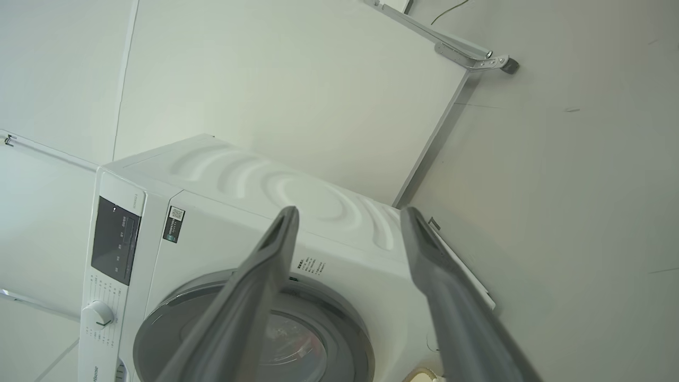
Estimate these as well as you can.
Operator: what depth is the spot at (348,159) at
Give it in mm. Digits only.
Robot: 1042
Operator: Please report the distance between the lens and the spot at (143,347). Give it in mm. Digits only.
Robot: 468
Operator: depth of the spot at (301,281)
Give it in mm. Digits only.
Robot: 477
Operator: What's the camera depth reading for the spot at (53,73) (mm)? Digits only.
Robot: 803
